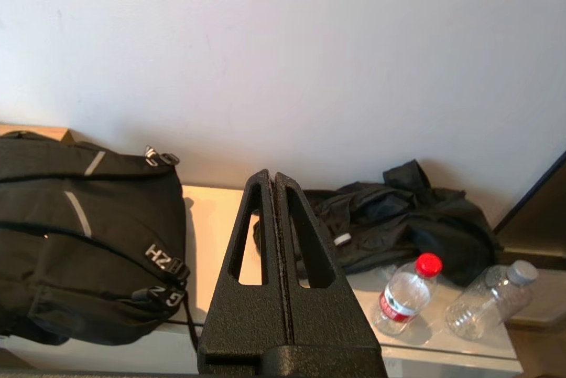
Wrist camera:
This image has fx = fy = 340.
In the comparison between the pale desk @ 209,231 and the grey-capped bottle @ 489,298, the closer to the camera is the grey-capped bottle.
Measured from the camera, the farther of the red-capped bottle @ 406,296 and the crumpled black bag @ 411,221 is the crumpled black bag.
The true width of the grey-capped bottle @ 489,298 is 8.1 cm.
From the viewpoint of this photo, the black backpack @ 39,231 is 46.6 cm away.
